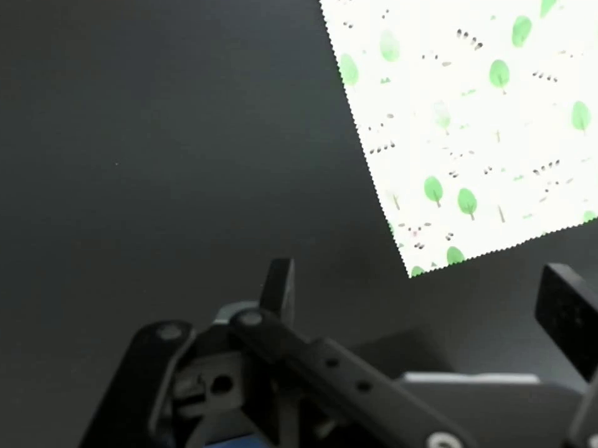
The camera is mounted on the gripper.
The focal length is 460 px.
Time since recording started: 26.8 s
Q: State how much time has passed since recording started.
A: 26.8 s
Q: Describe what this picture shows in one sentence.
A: A white cloth with zigzag edges and a print of green trees lies on a dark surface, with the dark jaws and linkages of a gripper in the foreground.
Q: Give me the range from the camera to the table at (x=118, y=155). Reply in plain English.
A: Looks like 32.1 centimeters.
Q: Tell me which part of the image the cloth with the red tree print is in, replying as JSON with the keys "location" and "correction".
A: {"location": "upper right", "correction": "The trees printed on the cloth are green, not red."}
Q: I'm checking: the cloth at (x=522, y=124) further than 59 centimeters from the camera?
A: No.
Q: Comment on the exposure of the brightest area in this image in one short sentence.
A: The white fabric is very bright and looks overexposed in places.
